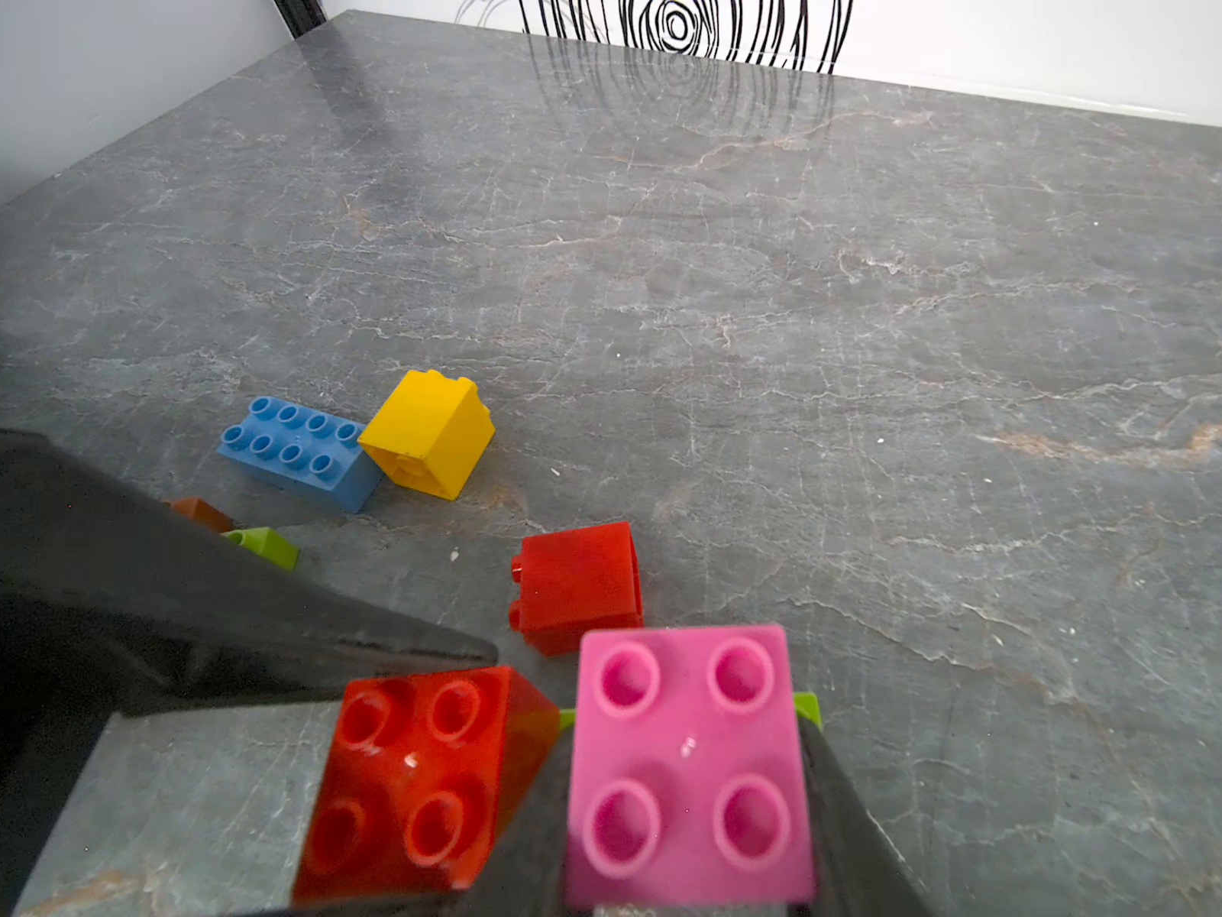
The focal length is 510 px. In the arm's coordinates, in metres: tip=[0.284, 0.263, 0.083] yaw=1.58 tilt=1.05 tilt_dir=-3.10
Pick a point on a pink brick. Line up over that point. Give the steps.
Pink brick: pixel (686, 763)
Going straight down, the gripper lands at: (688, 749)
Offset right in the picture ≈ 0.001 m
Offset up in the picture ≈ -0.004 m
Picture right, in the arm's axes = (cos(yaw), sin(yaw)) = (cos(1.58), sin(1.58)) = (-0.009, 1.000)
Picture up, in the arm's axes = (-sin(yaw), cos(yaw)) = (-1.000, -0.009)
Move = offset right × picture right + offset up × picture up = 0.001 × (-0.009, 1.000) + (-0.004) × (-1.000, -0.009) = (0.004, 0.001) m
New position = tip + move = (0.284, 0.263) + (0.004, 0.001) = (0.288, 0.264) m
Length of the move = √(0.004² + 0.001²) = 0.004 m
Already lined up (within 0.02 m)? 0.004 < 0.02, so yes
